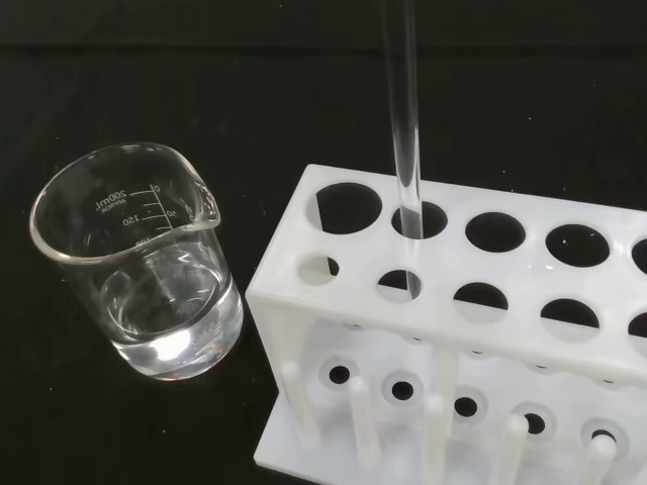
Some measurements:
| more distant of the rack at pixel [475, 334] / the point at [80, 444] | the point at [80, 444] |
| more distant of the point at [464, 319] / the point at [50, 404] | the point at [50, 404] |
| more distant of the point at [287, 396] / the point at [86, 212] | the point at [86, 212] |
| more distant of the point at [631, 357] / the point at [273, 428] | the point at [273, 428] |
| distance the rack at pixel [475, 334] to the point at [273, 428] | 12 cm |
